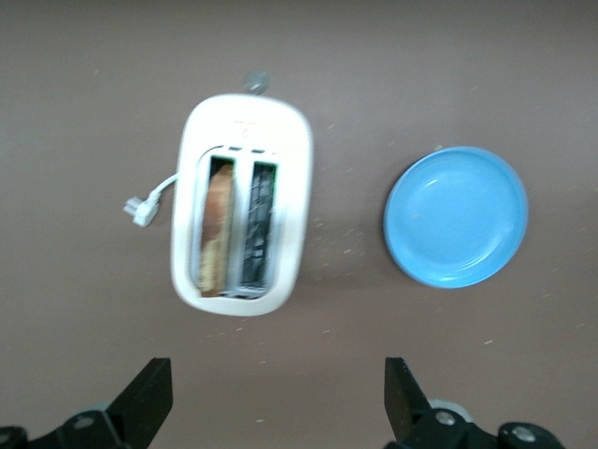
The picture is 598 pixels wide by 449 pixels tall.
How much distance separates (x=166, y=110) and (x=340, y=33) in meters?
0.257

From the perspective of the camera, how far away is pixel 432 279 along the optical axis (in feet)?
1.714

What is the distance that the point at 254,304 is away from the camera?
1.214 ft

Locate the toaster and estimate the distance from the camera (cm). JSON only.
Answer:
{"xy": [242, 209], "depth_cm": 35.9}

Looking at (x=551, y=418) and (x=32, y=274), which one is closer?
(x=32, y=274)

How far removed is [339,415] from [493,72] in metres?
0.561

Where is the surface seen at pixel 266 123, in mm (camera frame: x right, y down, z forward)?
(-34, -99, 342)

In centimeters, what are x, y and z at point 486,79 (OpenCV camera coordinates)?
(25.6, -20.8, 50.0)

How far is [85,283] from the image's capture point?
52.6 cm

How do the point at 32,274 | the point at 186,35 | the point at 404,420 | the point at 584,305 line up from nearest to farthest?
the point at 404,420 < the point at 186,35 < the point at 32,274 < the point at 584,305

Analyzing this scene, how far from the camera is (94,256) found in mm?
520

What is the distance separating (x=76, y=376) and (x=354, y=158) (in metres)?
0.532

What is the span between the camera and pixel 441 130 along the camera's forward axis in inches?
20.03

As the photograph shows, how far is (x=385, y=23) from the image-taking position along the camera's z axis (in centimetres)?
48.3

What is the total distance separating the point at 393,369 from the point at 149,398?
9.1cm

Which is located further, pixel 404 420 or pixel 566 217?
pixel 566 217

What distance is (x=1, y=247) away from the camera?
51.4 cm

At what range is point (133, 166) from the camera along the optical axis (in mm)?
501
